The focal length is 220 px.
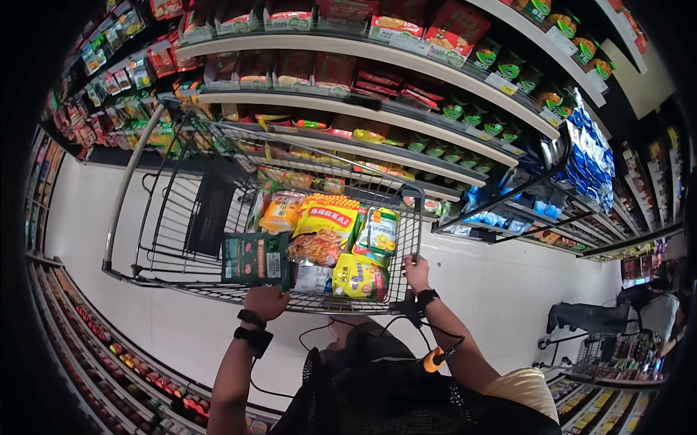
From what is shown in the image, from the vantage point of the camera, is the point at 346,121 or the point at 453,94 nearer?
the point at 453,94

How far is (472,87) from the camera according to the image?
0.42 metres

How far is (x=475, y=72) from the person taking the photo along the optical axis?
41.6 cm

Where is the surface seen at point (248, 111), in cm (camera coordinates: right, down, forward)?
(-42.8, -41.8, 67.6)

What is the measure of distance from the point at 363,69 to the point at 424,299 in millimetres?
603

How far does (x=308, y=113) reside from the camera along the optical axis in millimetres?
698

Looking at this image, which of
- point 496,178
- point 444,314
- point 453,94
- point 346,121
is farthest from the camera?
point 496,178

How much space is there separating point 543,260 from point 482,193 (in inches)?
45.98

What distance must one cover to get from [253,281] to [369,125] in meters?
0.68

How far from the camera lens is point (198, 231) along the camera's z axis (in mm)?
538

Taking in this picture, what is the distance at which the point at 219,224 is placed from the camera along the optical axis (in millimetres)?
634

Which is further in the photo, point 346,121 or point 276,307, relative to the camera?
point 346,121

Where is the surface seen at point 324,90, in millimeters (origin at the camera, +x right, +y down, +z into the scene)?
(-111, -382, 558)

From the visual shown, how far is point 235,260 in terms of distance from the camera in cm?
65.9

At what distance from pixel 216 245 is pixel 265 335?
392 mm

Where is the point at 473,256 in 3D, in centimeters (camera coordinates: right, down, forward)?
(72.6, 21.9, 133.1)

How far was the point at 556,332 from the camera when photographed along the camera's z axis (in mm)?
1349

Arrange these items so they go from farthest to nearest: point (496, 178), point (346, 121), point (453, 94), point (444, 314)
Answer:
point (496, 178), point (346, 121), point (453, 94), point (444, 314)

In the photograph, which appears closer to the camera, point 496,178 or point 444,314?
point 444,314

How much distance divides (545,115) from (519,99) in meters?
0.10

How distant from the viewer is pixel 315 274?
74.7 cm

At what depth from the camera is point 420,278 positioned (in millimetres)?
516

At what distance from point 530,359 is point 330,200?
224.9 cm
